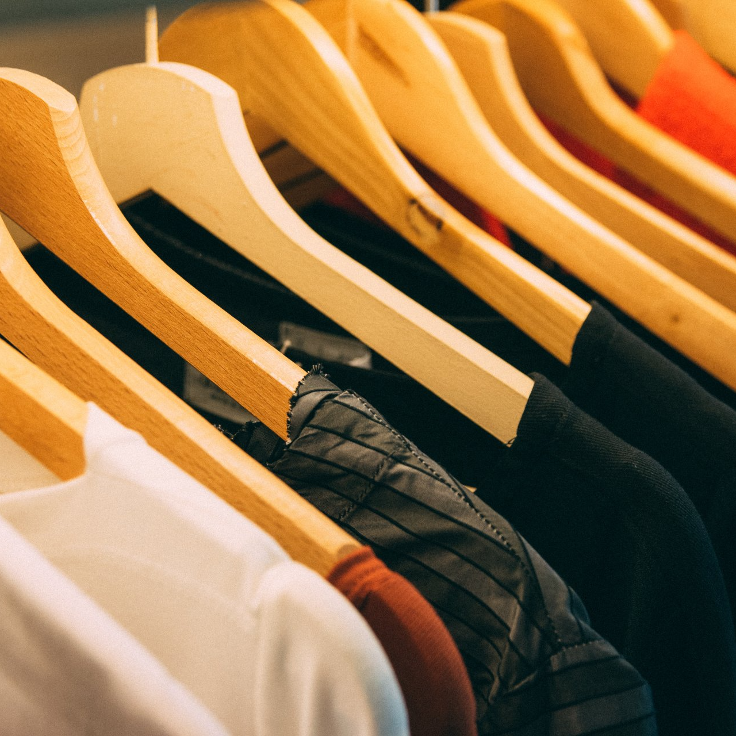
Taking depth into account, what's the distance between the light wood hanger located at (256, 223) and the white paper tag located at (325, 346)?
Answer: The distance is about 8.5 centimeters.
Can you tell me which is farther away, the light wood hanger located at (256, 223) or the white paper tag located at (325, 346)?
Answer: The white paper tag is further.
